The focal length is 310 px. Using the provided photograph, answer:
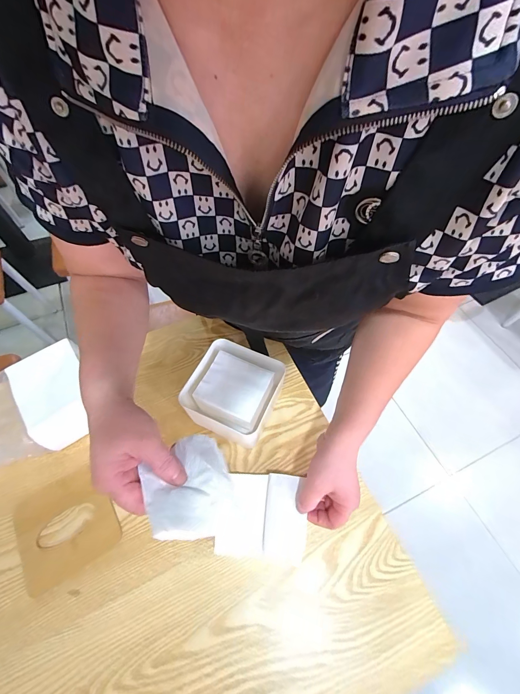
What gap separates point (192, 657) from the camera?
36.5 centimetres

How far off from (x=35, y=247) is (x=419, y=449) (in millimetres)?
2295

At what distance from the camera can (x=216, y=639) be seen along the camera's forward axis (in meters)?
0.37

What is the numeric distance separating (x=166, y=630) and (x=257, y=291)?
0.43 meters

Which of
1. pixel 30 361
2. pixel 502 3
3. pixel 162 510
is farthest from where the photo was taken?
pixel 30 361

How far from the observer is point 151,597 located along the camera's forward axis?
1.294 feet

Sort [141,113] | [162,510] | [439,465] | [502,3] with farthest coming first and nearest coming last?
[439,465] → [162,510] → [141,113] → [502,3]

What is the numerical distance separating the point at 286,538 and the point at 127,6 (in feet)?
1.55

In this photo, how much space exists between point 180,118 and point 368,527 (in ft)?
1.66

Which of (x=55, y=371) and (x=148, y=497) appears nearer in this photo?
(x=148, y=497)

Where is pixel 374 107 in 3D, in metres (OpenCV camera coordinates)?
(0.054, -0.111, 0.143)

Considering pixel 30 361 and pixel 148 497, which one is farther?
pixel 30 361

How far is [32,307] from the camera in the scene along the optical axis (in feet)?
5.17

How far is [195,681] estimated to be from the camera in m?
0.35

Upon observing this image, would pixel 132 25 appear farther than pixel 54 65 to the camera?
No

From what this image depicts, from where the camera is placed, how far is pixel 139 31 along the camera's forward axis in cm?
14.2

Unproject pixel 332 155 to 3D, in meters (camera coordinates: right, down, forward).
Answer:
(0.040, -0.106, 0.171)

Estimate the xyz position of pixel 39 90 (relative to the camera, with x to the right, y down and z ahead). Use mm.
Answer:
(-133, -154, 184)

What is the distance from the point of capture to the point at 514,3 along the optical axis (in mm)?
122

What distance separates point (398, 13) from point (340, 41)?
0.03 metres

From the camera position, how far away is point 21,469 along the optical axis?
48.1 centimetres

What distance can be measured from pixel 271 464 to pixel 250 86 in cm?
45.1

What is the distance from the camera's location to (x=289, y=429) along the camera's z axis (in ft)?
1.68
